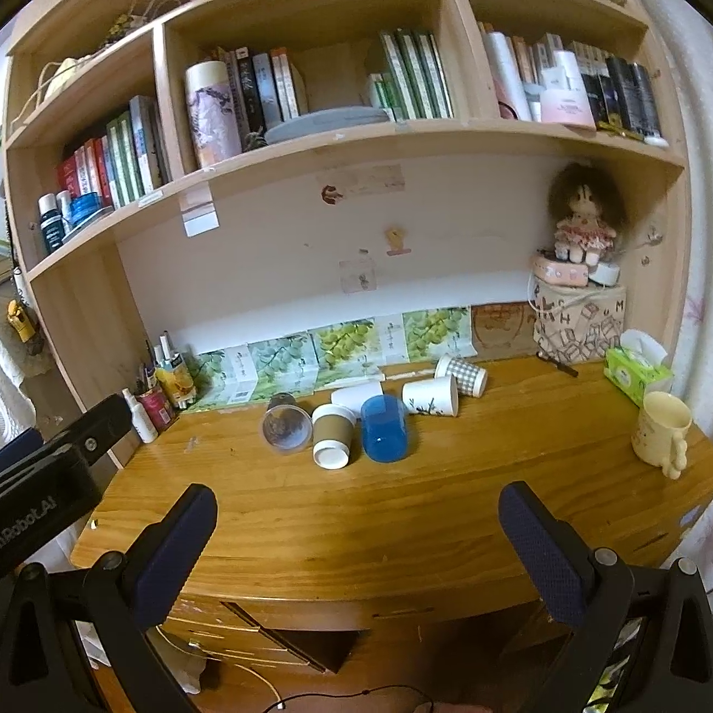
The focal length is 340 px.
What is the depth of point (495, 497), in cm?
40.2
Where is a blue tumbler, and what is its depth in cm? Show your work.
Position in the image: (385, 436)
Endpoints: (361, 429), (405, 427)
Apparent span = sqrt((405 - 361)**2 + (429 - 427)**2) = 44 px
True span ~ 6.6 cm
Distance from the camera = focal length * true span / apparent span = 340 * 6.6 / 44 = 51.0 cm
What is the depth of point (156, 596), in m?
0.063
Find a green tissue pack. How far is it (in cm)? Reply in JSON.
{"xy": [629, 369], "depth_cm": 46.8}
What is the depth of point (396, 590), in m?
0.321
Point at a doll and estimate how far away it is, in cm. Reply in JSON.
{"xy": [587, 209], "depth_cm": 48.8}
